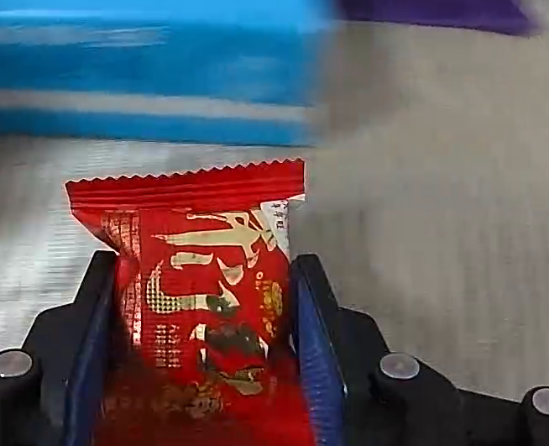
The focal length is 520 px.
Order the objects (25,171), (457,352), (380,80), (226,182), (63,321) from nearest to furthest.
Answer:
1. (63,321)
2. (226,182)
3. (457,352)
4. (25,171)
5. (380,80)

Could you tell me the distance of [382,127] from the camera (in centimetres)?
18.9

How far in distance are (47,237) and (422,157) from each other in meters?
0.132

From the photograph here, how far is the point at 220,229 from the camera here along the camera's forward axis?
0.356 ft

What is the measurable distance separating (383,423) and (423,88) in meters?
0.161

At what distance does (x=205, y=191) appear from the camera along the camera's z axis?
112 mm

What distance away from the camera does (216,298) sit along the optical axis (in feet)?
0.338

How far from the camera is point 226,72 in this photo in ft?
0.480

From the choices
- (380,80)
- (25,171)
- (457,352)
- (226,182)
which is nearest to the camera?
(226,182)

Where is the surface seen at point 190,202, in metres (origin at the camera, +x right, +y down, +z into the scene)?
(-0.018, -0.004, 0.111)

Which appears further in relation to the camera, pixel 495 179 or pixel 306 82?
pixel 495 179

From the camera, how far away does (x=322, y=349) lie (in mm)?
90

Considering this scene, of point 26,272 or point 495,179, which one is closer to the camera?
point 26,272

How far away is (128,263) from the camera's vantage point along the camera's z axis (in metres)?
0.104

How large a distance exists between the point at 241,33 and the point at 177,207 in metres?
0.055

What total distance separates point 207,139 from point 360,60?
8.1 centimetres

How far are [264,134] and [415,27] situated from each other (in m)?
0.109

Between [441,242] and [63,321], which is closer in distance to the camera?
[63,321]

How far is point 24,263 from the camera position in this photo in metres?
0.146

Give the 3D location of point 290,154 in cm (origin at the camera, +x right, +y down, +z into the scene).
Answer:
(0.5, -2.4, 17.7)

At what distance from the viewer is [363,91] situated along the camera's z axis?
0.655 feet

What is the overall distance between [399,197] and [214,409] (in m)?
0.101

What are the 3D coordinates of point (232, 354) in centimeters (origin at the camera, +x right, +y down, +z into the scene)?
(-0.8, 2.6, 10.1)
